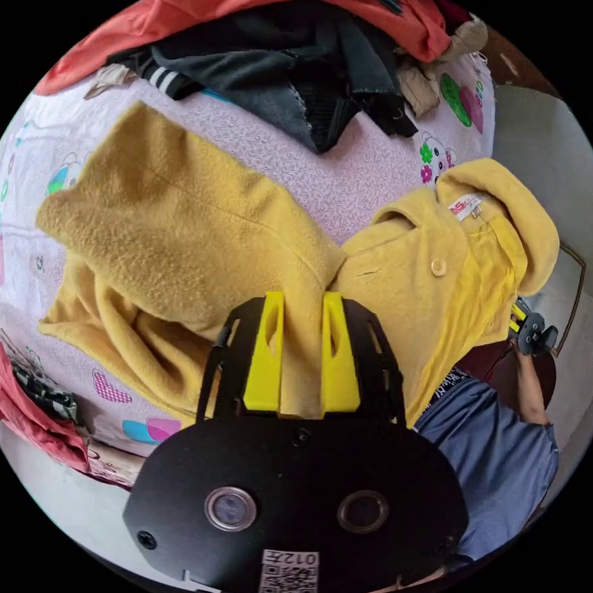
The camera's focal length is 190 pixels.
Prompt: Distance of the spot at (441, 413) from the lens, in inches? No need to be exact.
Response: 9 in

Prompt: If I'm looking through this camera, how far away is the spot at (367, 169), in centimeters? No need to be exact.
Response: 16 cm

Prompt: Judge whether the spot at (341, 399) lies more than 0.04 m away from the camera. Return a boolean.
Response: true

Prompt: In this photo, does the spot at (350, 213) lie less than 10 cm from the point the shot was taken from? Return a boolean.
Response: false

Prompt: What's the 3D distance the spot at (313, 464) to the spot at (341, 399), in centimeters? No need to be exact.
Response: 3 cm

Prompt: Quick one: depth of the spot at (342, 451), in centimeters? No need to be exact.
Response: 4 cm

